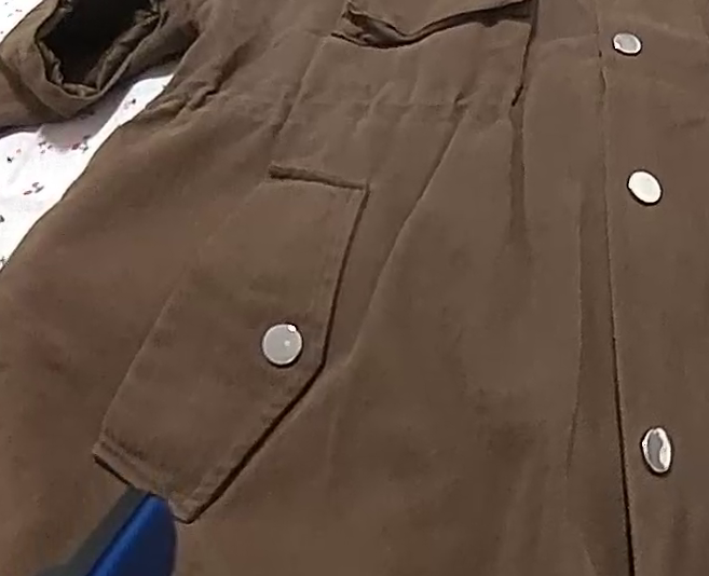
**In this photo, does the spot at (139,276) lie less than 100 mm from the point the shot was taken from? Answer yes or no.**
No

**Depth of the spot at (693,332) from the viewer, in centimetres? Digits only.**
21.0

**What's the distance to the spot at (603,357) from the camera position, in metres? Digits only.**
0.213

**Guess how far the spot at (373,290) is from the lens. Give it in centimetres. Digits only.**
24.9

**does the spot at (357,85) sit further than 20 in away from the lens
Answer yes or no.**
No

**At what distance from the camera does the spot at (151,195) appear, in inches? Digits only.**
12.2

